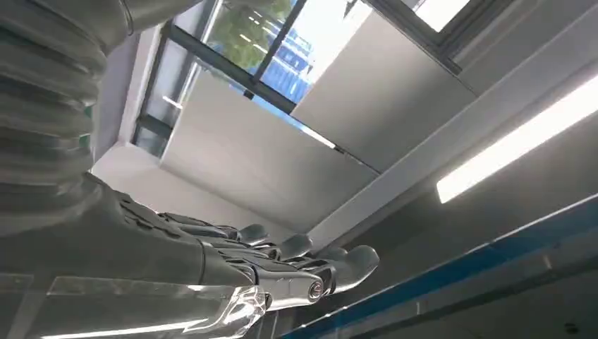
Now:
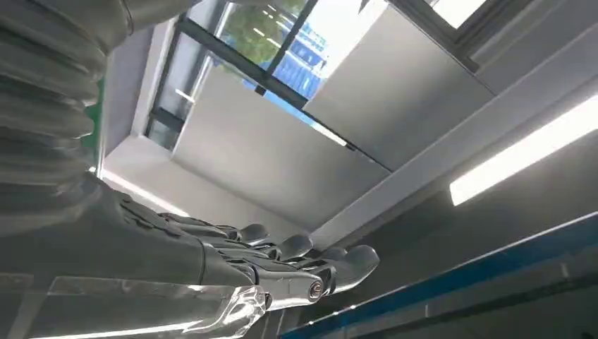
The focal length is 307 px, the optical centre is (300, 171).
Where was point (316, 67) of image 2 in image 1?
[302, 72]
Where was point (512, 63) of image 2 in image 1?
[492, 64]
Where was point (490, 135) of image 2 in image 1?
[474, 134]
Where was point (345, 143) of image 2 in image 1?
[333, 146]
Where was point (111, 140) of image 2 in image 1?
[100, 147]
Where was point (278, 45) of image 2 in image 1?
[265, 51]
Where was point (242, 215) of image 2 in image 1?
[233, 219]
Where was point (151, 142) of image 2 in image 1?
[138, 149]
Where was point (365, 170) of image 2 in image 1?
[354, 172]
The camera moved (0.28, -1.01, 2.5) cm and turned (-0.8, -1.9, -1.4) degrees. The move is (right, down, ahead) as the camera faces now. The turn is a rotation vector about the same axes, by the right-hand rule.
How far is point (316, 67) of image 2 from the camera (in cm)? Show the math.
Match in image 1: (302, 72)
Lens distortion: small
Corrected for the turn = (302, 72) rotated by (0.8, 1.9, 1.4) degrees = (315, 67)
Parallax in x = 315 - 316 = -1 px, too small to triangulate
Depth by eye: about 305.0 cm
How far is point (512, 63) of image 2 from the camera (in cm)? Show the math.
Match in image 1: (492, 64)
Lens distortion: small
Corrected for the turn = (492, 64) rotated by (0.8, 1.9, 1.4) degrees = (510, 62)
Parallax in x = 510 - 512 = -2 px, too small to triangulate
Depth by eye: about 255.8 cm
